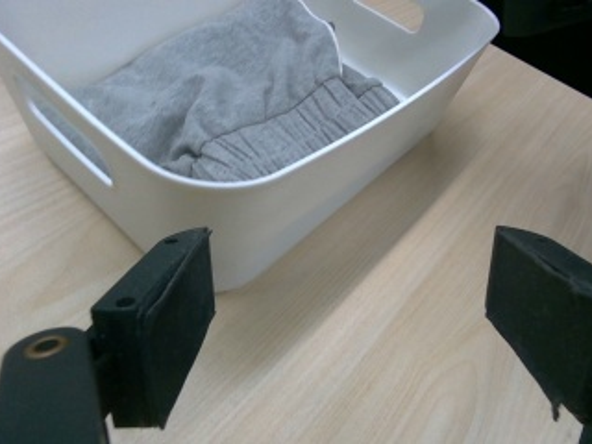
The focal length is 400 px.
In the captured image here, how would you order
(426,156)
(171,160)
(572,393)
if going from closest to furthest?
(572,393) → (171,160) → (426,156)

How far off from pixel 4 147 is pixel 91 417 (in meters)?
0.257

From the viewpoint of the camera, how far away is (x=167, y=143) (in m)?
0.232

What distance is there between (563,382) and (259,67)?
0.282 meters

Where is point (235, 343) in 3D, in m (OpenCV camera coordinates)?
(-0.029, 0.060, 0.200)

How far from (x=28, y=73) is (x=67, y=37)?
4.35 inches

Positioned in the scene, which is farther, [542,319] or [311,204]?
[311,204]

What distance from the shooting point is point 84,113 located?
14.7cm

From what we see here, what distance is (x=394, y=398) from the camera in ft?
0.638

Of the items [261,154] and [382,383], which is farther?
[261,154]

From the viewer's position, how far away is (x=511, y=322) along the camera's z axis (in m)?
0.086

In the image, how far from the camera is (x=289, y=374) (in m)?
0.194

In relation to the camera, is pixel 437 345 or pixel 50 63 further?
pixel 50 63

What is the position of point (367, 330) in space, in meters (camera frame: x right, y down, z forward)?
(0.039, 0.058, 0.215)

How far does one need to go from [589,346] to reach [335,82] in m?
0.236

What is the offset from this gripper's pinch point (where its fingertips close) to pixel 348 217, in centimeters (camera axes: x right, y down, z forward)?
(1.8, -0.9, 15.0)

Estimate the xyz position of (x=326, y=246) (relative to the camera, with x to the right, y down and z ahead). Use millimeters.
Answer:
(19, 15, 244)

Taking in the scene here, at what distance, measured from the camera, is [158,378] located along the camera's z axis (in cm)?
7.1

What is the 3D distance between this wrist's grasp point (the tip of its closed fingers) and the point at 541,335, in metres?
0.050

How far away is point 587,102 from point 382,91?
29.6 centimetres

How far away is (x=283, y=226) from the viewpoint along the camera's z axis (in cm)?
19.0

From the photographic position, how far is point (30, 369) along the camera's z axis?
60 millimetres

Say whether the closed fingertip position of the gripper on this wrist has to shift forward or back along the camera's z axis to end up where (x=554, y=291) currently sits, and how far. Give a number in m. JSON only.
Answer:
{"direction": "back", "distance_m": 0.039}

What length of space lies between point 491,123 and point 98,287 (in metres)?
0.345

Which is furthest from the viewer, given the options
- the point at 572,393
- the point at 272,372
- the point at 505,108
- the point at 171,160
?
the point at 505,108

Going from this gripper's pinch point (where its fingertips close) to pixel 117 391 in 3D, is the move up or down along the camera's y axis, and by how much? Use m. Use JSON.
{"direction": "down", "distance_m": 0.022}

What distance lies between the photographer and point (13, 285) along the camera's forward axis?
0.199m
